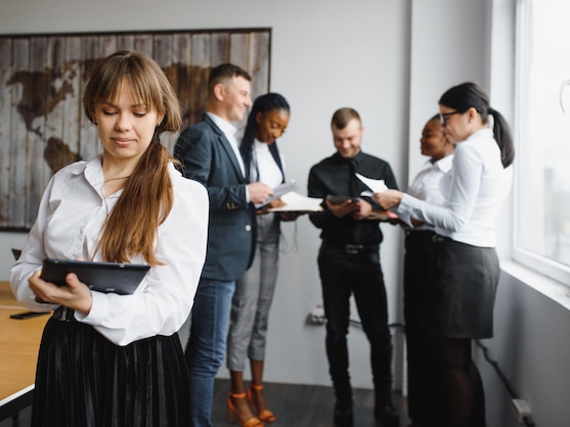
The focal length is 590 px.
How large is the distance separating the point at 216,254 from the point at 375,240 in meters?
0.94

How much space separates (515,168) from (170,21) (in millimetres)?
2307

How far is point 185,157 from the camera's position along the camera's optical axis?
2.52m

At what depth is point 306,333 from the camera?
3.76 m

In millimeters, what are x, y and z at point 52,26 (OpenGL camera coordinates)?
(-1568, 1268, -3971)

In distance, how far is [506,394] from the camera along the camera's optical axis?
8.79 feet

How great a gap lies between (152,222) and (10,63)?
131 inches

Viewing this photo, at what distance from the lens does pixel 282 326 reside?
3.77 meters

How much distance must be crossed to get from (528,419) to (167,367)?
158 centimetres

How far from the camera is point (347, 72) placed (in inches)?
145

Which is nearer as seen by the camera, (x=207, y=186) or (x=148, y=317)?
(x=148, y=317)

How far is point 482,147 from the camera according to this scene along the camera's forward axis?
226 centimetres

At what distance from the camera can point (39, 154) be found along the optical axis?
397 centimetres

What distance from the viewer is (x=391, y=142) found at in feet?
11.9

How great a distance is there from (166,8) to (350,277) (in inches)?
84.8

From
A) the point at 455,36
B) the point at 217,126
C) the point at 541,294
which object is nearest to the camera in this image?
the point at 541,294

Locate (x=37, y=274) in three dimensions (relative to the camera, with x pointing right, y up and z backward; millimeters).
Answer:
(-473, -116, -1124)

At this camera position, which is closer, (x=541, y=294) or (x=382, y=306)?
(x=541, y=294)

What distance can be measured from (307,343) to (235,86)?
1798mm

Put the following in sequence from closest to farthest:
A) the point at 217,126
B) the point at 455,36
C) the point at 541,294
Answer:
the point at 541,294
the point at 217,126
the point at 455,36

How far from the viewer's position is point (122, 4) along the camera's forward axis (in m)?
3.89

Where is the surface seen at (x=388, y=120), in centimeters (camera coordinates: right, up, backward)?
(63, 57, -365)

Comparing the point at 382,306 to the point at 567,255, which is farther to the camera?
the point at 382,306
